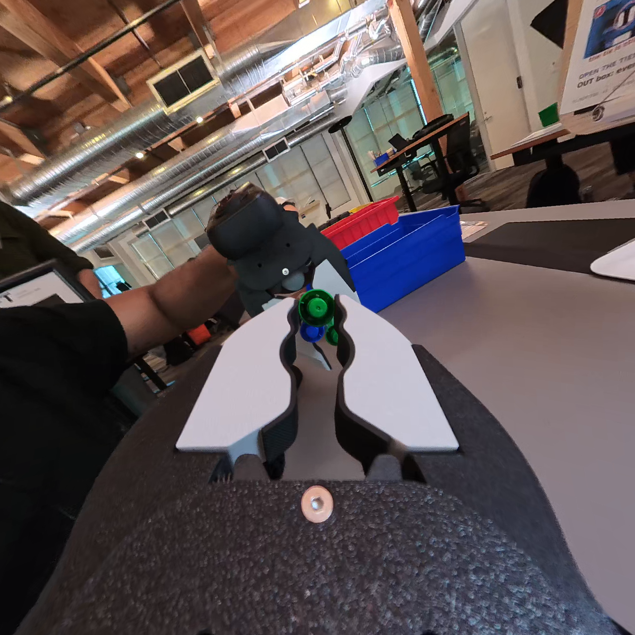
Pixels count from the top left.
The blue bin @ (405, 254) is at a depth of 0.46 m.
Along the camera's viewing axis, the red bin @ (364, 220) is 0.86 m out.
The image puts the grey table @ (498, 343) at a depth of 0.28 m.
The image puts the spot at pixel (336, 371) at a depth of 0.39 m.
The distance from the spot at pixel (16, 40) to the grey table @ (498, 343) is 4.20 m.
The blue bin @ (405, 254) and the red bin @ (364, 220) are 0.45 m apart.
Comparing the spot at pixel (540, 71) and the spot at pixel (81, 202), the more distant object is the spot at pixel (81, 202).
